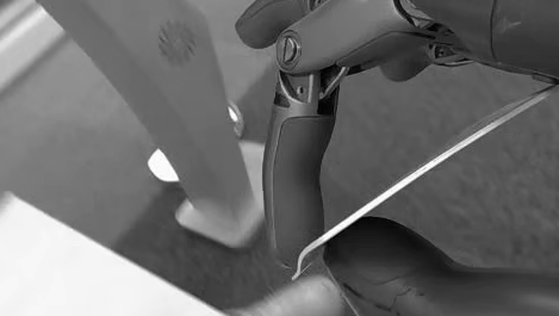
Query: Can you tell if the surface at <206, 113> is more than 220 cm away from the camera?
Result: no
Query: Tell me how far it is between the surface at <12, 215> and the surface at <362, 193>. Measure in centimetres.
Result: 96.6
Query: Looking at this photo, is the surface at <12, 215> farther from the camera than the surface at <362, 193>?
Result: no
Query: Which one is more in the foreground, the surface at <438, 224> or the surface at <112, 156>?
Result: surface at <438, 224>
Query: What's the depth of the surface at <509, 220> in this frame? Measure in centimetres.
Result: 108.9
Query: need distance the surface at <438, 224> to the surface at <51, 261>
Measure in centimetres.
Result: 94.2
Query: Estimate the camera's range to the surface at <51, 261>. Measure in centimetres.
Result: 38.5
